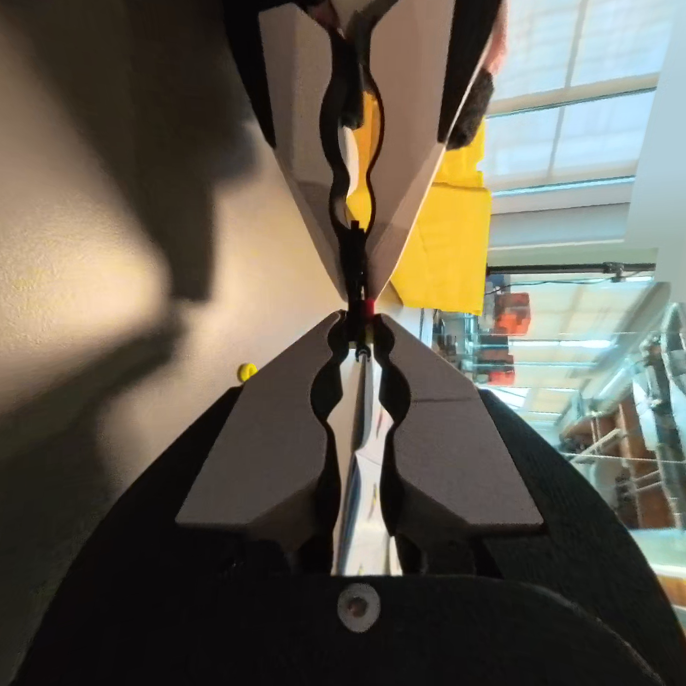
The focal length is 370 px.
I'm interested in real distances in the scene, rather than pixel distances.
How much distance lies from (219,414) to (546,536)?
0.071m

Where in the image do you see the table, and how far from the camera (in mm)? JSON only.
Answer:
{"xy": [40, 290], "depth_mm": 88}

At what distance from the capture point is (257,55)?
0.132 m

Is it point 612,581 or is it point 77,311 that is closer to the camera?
point 612,581

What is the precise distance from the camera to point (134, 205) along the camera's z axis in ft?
0.364

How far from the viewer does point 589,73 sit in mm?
2459

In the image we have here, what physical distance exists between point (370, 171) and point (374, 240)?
0.077 ft

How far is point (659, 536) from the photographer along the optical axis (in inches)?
149.30

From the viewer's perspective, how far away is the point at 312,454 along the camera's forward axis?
0.077m

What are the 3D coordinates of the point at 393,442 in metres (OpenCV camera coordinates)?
(0.011, 0.021, 0.079)

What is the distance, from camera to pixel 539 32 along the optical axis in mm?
2316

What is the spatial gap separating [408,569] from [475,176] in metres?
0.516

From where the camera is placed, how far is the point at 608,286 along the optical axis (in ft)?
13.838

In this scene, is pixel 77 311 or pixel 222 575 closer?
pixel 222 575

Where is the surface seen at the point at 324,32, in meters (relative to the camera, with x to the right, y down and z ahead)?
(-0.006, -0.101, 0.123)

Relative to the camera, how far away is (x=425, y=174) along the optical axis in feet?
0.420

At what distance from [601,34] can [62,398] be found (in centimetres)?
337.4
